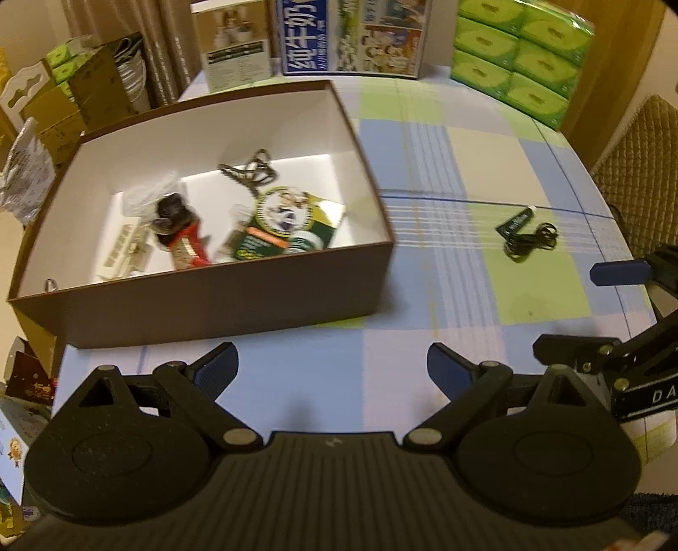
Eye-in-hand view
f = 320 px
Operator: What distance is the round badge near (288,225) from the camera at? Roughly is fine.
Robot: 335 mm
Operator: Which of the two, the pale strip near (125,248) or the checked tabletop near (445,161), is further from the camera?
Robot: the checked tabletop
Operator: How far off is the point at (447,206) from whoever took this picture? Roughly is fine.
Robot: 377 mm
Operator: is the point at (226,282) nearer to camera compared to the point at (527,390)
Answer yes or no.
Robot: no
